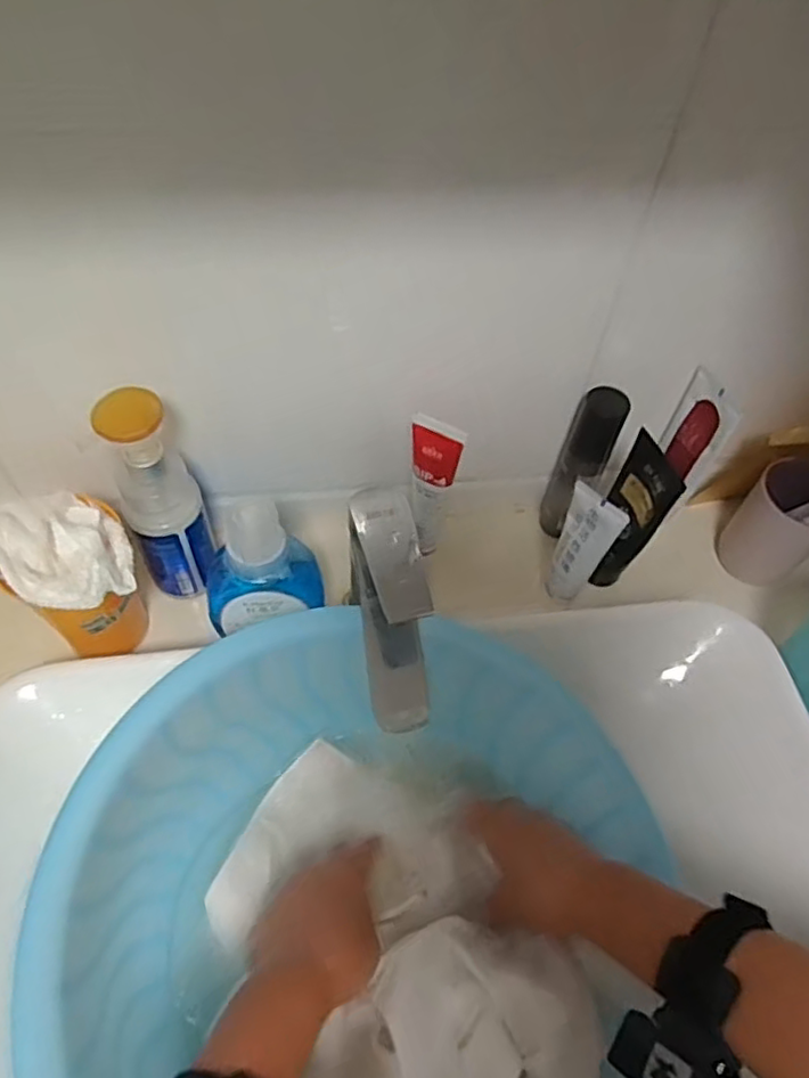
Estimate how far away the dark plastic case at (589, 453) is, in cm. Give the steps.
Edge pixels: (612, 387), (549, 536)
True size ≈ 13.8 cm
Size in the image = √((612 - 549)² + (536 - 387)²) = 162 px
Focal length ≈ 720 px
Distance from the camera = focal length × true size / size in the image = 720 × 13.8 / 162 = 61.3 cm
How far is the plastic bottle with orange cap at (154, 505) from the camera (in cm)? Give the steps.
Edge pixels: (117, 389), (198, 594)
True size ≈ 16.3 cm
Size in the image = √((198 - 117)² + (594 - 389)²) = 220 px
Distance from the camera = focal length × true size / size in the image = 720 × 16.3 / 220 = 53.3 cm
